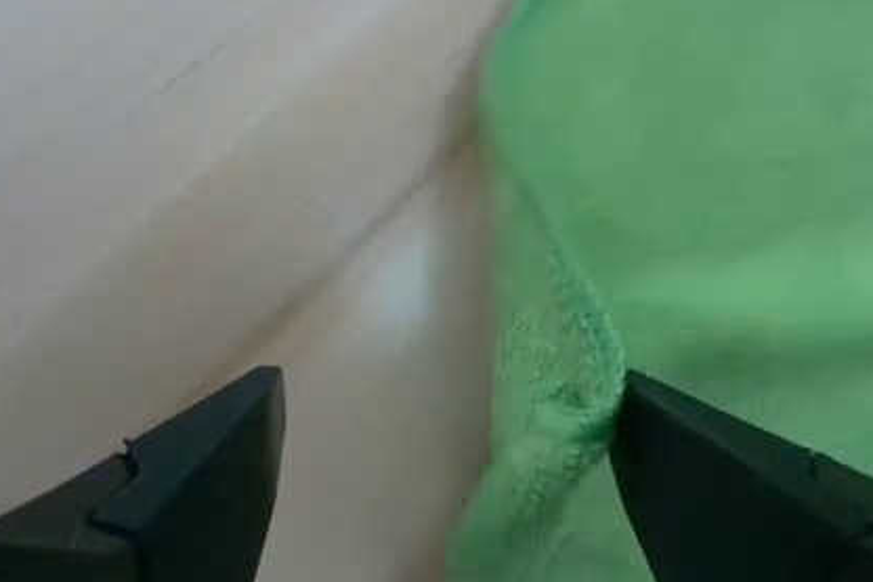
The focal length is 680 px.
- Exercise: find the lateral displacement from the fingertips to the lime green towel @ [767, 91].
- right: 0.082 m
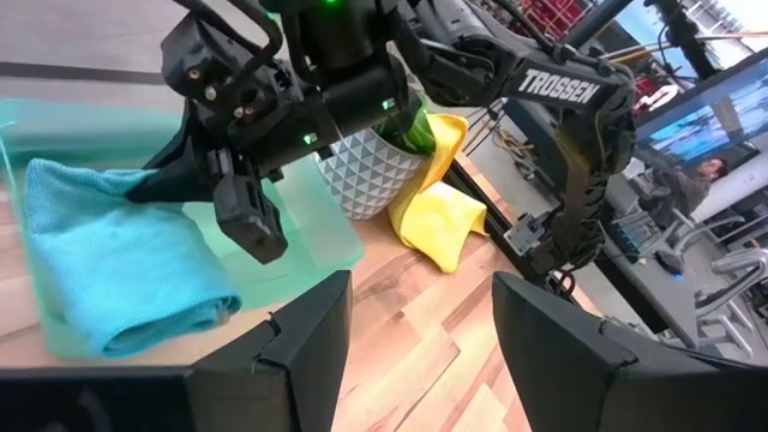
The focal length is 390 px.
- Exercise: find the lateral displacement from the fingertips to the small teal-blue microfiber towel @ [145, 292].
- left: 0.166 m
